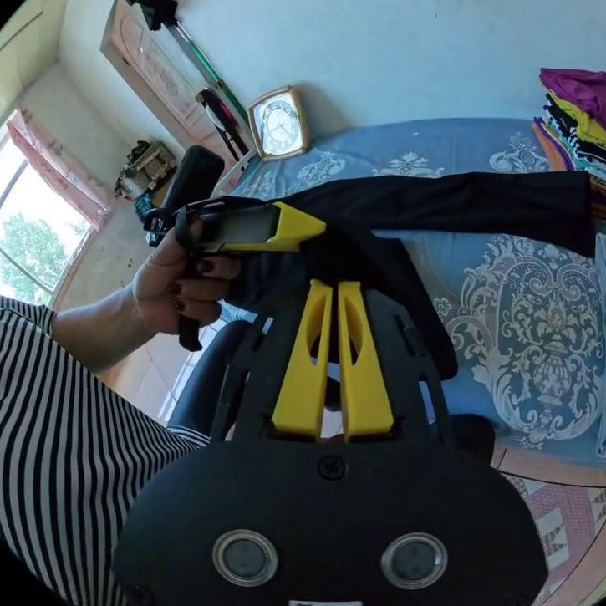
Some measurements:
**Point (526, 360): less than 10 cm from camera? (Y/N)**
N

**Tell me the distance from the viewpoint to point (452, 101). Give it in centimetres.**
roughly 62.8 cm

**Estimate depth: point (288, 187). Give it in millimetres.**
roughly 1038 mm

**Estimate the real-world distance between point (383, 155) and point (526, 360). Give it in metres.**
roughly 0.859 m

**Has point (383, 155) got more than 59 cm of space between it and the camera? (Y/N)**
Y

